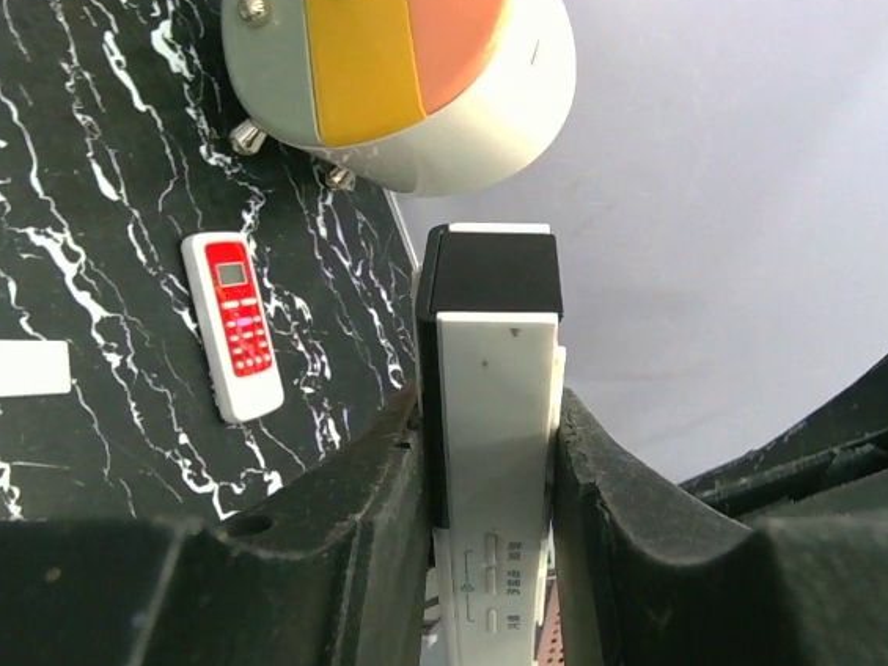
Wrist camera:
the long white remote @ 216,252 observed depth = 0.47 m
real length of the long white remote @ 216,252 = 0.13 m
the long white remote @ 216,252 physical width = 0.05 m
